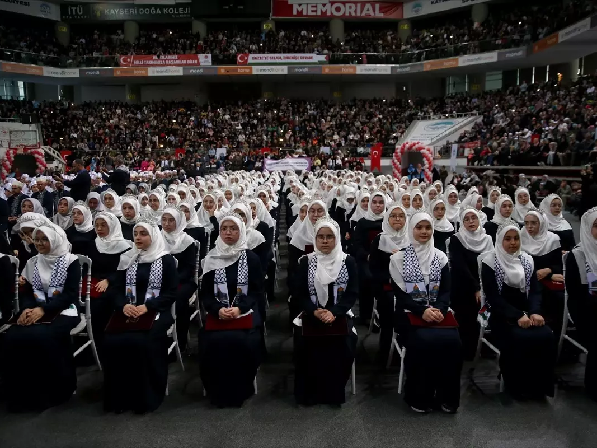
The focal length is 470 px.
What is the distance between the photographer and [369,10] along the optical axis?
31022 mm

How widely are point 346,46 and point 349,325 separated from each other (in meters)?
30.0

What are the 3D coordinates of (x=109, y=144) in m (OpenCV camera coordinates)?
(-10.59, -4.48, 26.12)

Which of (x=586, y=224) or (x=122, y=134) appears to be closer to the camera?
(x=586, y=224)

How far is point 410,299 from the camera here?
3677 millimetres

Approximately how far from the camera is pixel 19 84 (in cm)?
3117

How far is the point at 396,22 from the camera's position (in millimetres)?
32711

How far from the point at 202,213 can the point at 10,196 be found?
11.2 ft

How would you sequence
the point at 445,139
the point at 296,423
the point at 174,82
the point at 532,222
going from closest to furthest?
the point at 296,423 → the point at 532,222 → the point at 445,139 → the point at 174,82

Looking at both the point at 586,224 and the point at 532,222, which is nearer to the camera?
the point at 586,224

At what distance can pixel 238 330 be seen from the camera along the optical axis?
360cm

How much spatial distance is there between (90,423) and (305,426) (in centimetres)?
156

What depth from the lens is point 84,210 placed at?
527cm

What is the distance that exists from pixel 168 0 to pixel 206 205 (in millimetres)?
27092

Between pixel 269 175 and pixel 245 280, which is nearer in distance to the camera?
pixel 245 280

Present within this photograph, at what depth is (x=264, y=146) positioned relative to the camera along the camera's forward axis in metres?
26.7

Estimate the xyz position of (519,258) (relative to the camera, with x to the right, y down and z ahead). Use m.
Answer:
(1.78, 0.28, 3.78)

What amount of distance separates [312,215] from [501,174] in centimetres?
1306

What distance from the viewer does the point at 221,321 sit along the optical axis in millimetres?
3667

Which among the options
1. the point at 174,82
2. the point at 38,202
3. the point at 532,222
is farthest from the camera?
the point at 174,82

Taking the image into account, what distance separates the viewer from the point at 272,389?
12.7ft

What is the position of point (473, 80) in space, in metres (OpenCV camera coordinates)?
(11.39, -9.30, 30.43)

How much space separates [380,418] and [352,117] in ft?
89.5
